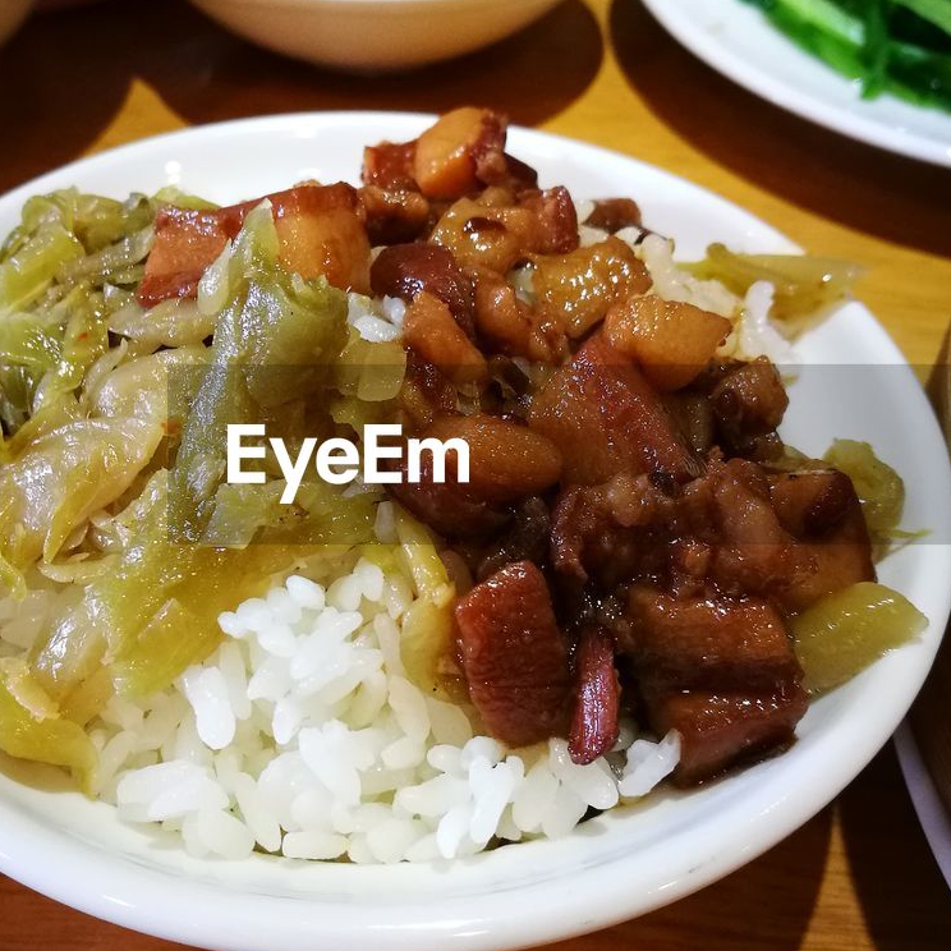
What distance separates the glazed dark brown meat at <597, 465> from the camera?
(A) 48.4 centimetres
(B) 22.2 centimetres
B
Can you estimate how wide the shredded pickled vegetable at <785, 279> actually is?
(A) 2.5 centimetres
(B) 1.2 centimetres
B
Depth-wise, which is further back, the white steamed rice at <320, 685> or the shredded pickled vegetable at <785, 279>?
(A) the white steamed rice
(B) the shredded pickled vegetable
B
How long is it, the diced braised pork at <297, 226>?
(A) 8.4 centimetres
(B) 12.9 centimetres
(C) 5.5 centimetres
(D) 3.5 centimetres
D
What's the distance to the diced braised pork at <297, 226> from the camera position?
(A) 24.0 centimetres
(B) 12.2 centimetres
A
